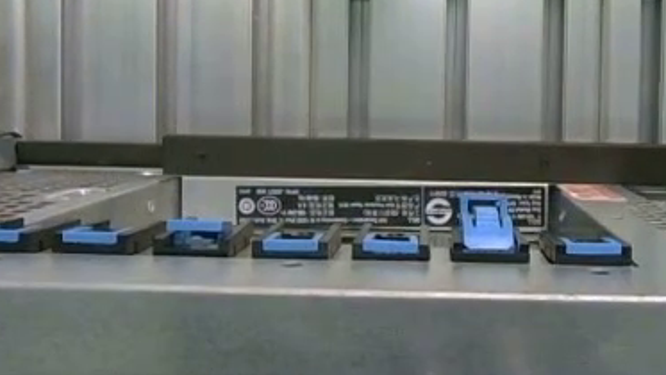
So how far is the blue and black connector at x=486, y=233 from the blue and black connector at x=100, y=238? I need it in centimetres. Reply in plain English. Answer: The actual distance between the blue and black connector at x=486, y=233 and the blue and black connector at x=100, y=238 is close to 7.9 centimeters.
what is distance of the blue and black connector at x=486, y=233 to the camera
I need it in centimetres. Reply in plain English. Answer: The blue and black connector at x=486, y=233 lies at roughly 14.9 centimeters from the camera.
